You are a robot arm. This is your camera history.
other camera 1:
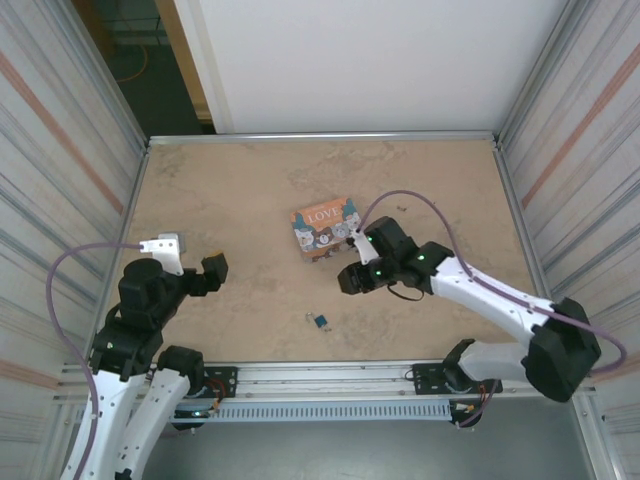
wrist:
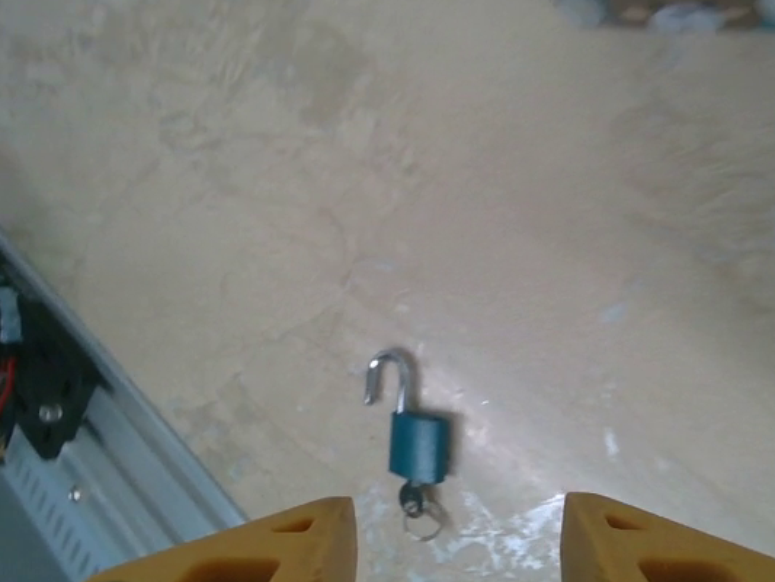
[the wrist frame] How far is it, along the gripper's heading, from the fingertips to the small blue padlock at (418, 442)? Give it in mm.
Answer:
104 mm
